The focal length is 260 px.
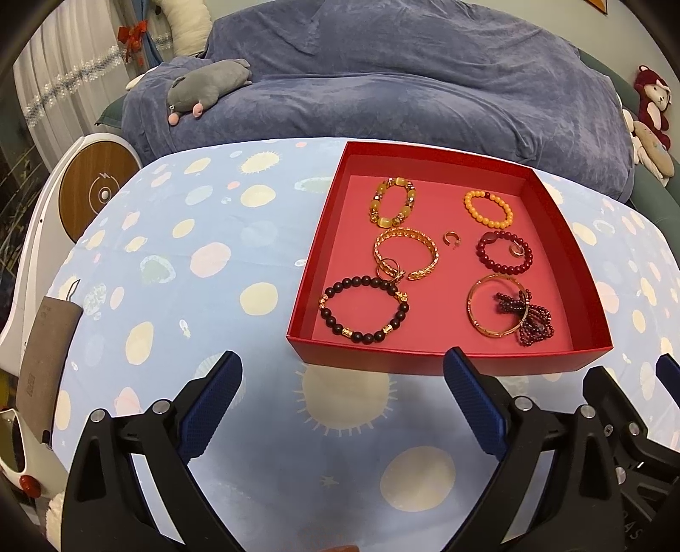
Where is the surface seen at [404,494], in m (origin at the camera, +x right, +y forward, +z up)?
(0.041, 0.121, -0.141)

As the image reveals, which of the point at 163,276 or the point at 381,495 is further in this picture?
the point at 163,276

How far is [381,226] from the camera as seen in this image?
254 mm

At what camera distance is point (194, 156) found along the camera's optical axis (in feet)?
1.38

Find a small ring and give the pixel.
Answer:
(451, 239)

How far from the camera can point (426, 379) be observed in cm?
16.9

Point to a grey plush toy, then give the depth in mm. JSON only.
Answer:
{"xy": [204, 87], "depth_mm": 717}

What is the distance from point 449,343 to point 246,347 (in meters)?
0.16

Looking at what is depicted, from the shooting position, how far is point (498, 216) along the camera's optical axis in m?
0.26

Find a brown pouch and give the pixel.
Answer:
(47,348)

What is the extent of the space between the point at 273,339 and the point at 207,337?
0.199ft

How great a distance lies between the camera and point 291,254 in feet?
0.80

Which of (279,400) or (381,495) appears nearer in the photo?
(381,495)

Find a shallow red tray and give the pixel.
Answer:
[442,359]

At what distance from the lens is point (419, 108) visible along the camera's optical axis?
65.4 cm

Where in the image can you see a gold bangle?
[497, 310]

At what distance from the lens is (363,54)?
0.82 metres

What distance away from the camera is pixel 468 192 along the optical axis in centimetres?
28.8

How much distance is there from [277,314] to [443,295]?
139 millimetres

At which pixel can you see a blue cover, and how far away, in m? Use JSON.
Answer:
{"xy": [383, 85], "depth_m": 0.721}

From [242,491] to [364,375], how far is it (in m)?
0.12

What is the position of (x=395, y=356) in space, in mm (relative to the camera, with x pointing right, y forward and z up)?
(31, 141, -46)
